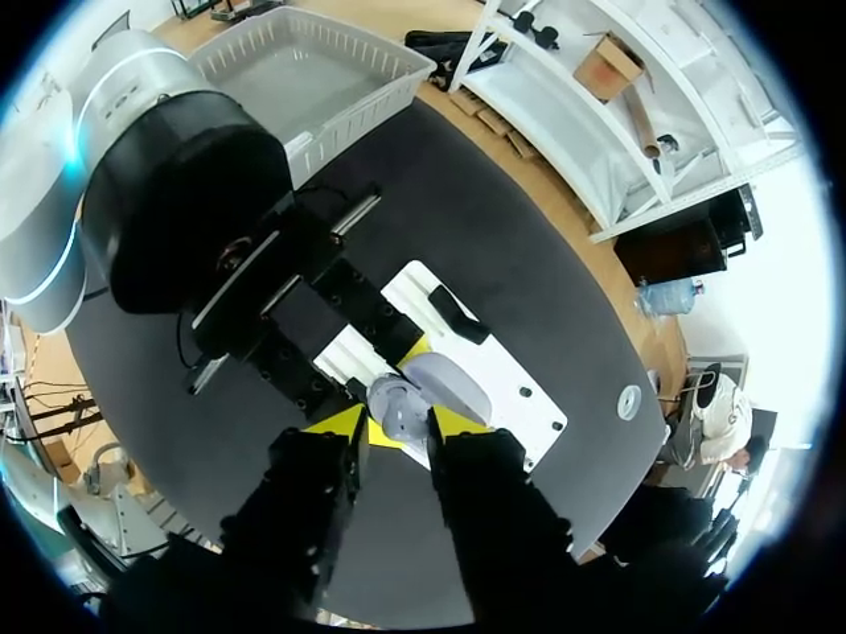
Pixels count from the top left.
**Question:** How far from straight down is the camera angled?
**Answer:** 15 degrees

